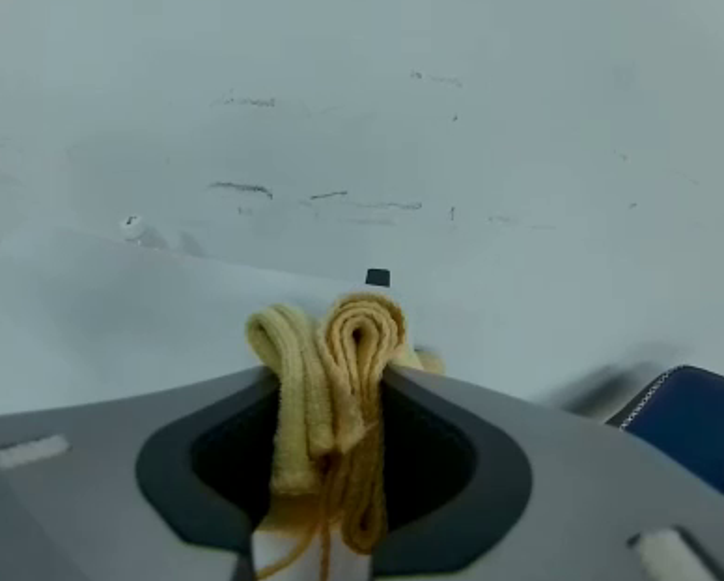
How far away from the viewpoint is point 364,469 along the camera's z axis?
9.2 centimetres

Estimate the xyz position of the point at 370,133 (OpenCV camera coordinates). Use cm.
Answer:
(1.0, -14.5, 23.5)

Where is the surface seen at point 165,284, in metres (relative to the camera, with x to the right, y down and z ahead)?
(-0.142, 0.001, 0.178)

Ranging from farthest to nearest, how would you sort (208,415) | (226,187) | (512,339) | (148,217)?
(512,339) > (148,217) > (226,187) > (208,415)

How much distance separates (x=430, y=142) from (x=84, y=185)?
0.507 meters

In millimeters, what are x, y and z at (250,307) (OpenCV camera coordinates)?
(-71, 12, 174)

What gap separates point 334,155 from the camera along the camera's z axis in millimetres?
254

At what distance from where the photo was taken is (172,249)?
0.370 meters

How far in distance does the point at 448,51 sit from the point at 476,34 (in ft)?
0.093

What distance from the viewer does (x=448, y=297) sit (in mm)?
374

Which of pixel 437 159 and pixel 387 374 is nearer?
pixel 387 374

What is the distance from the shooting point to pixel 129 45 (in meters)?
0.171

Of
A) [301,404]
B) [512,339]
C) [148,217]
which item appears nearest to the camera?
[301,404]

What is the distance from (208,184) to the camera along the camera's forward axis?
0.943ft

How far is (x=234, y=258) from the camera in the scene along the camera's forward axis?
1.201ft

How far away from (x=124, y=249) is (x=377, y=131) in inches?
10.00

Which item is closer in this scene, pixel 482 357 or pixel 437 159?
pixel 437 159

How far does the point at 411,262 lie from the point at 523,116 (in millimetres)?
199

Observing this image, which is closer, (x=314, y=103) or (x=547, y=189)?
(x=314, y=103)

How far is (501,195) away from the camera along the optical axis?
0.266 metres

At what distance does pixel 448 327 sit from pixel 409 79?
0.332m

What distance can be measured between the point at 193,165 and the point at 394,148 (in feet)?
0.761

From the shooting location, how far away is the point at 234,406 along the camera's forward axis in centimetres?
7.2
